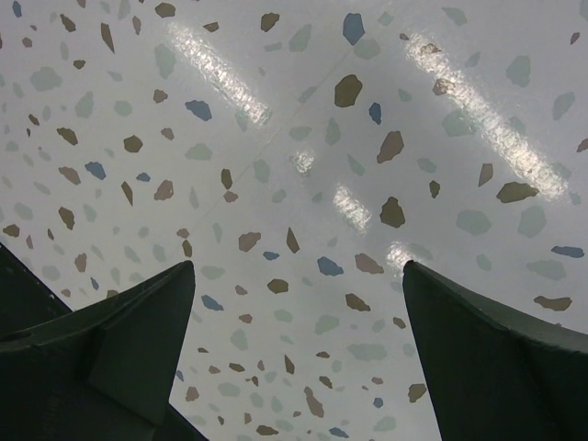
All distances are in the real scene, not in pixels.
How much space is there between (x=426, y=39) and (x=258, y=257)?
0.557 ft

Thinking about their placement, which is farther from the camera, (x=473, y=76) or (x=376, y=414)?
(x=376, y=414)

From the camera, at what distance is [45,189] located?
292 mm

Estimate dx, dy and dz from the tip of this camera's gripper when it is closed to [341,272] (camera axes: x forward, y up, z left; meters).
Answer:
(0.096, -0.013, -0.028)

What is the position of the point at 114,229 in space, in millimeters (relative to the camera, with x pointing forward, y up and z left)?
(286, -2, 149)

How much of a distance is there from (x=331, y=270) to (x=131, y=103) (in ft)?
0.585

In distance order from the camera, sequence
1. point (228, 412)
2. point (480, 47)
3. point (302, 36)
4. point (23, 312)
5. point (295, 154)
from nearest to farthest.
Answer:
point (480, 47) → point (302, 36) → point (295, 154) → point (228, 412) → point (23, 312)

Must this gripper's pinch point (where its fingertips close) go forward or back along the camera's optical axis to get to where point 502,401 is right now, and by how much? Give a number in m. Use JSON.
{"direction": "back", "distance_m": 0.073}

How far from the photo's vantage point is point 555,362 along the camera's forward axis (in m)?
0.061

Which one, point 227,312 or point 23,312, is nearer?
point 227,312

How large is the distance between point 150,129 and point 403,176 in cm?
17.3

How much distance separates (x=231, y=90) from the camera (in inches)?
8.85

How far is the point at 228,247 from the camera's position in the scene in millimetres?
263

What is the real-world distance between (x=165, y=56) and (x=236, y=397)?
27.1cm

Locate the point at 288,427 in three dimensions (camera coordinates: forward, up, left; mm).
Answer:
(307, -172, 11)

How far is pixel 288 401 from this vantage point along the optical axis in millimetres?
297

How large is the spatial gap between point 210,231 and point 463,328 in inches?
7.93

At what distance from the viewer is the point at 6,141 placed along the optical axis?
286 mm

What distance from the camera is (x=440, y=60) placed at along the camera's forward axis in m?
0.190

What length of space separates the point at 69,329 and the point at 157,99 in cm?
19.9

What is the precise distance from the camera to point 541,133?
7.42 inches

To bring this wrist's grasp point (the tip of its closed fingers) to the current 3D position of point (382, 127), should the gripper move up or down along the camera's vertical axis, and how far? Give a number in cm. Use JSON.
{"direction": "up", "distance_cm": 7.5}

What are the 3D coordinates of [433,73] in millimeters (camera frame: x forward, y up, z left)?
(193, 82, -71)

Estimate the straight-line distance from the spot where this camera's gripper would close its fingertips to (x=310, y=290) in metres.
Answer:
0.111

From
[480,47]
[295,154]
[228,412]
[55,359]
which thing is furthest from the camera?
[228,412]

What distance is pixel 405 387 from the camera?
0.860 feet

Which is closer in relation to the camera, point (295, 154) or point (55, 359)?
point (55, 359)
